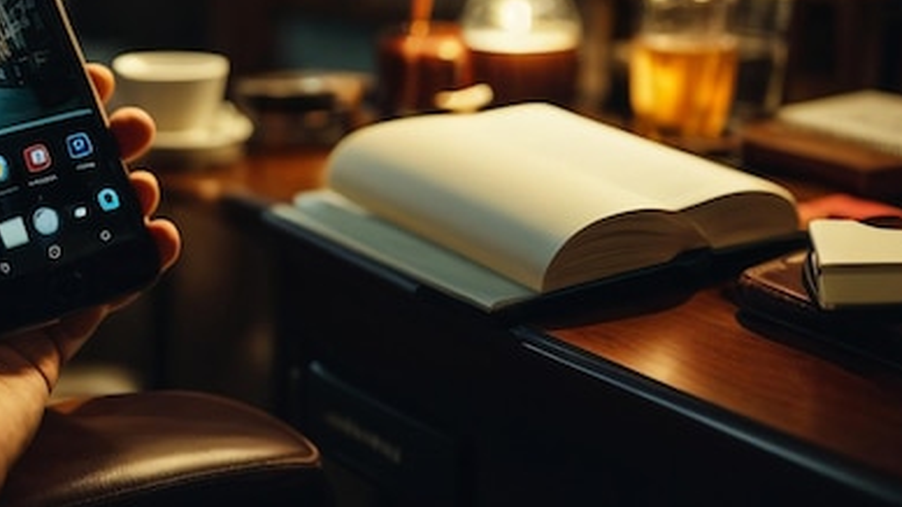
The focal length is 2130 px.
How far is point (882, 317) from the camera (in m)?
1.104
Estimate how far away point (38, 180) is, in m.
1.268
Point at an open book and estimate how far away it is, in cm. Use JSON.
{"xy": [528, 201], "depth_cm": 119.4}
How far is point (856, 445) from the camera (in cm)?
102.4
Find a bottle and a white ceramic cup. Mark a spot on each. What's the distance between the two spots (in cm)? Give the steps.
Bottle: pixel (524, 17), depth ≈ 160.7 cm
White ceramic cup: pixel (173, 87), depth ≈ 157.5 cm
Difference in the image plane ≈ 26.9 cm
Depth difference = 160.7 - 157.5 = 3.2 cm
Straight-line distance = √(difference in the image plane² + depth difference²) = √(26.9² + 3.2²) = 27.1 cm
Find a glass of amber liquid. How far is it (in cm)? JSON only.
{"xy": [684, 47], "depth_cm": 151.9}
